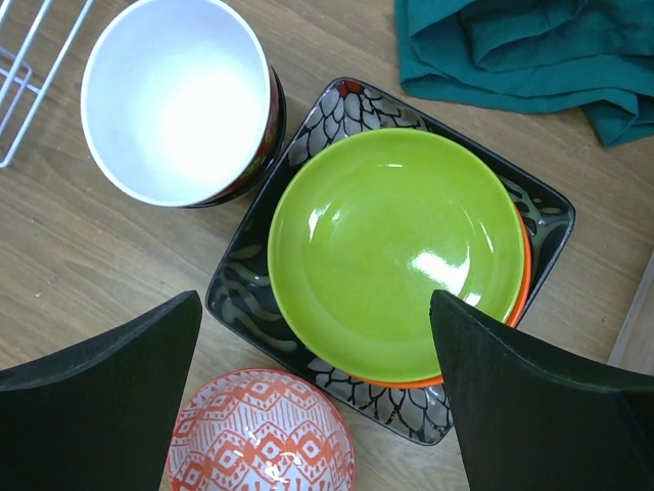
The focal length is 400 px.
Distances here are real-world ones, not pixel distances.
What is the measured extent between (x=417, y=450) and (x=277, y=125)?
24.5 cm

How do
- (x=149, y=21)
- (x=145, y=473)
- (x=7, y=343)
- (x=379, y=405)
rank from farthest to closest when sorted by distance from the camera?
(x=7, y=343) > (x=379, y=405) > (x=149, y=21) > (x=145, y=473)

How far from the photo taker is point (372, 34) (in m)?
0.299

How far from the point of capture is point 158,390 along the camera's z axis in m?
0.113

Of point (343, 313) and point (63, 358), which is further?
point (343, 313)

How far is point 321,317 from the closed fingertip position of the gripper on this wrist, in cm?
9.9

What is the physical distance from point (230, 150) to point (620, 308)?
0.945 ft

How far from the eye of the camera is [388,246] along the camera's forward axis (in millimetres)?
250

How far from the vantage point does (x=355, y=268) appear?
251mm

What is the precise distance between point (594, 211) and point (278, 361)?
0.816 ft

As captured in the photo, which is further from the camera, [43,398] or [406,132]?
[406,132]

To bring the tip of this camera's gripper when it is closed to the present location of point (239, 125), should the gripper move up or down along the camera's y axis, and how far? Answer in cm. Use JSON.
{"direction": "up", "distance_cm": 9.0}

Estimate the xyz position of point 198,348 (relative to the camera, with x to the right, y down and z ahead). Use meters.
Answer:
(-0.100, 0.076, 0.304)

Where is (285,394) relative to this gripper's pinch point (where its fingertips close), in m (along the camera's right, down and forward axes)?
(-0.020, 0.065, 0.083)

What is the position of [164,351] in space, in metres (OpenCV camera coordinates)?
(-0.049, 0.030, 0.117)

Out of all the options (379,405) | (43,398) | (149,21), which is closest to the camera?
(43,398)

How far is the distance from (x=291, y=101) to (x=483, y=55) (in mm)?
139

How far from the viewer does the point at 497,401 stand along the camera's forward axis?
0.292 ft

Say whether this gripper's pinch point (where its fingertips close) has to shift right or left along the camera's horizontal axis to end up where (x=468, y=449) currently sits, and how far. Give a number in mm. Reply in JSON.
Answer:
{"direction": "right", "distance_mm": 44}

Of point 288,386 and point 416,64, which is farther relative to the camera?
point 416,64

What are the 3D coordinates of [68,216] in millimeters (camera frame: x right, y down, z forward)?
(-206, -25, 313)

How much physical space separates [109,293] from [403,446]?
0.251 meters

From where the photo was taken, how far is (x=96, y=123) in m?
0.230

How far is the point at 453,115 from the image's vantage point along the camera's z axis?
0.294 m

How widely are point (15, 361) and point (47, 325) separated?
39mm

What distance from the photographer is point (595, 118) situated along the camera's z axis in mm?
278

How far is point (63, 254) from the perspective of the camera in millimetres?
313
